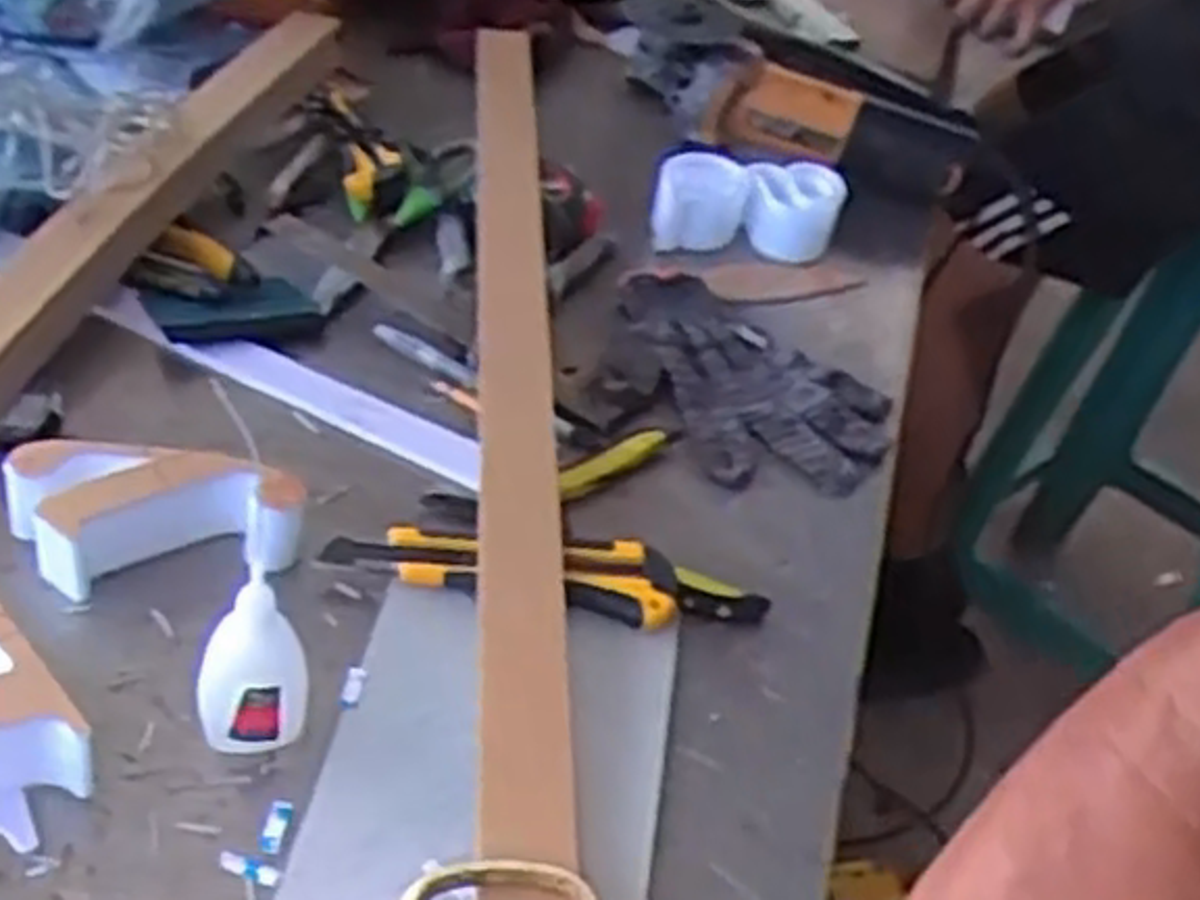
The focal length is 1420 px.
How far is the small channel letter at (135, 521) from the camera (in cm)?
68.4
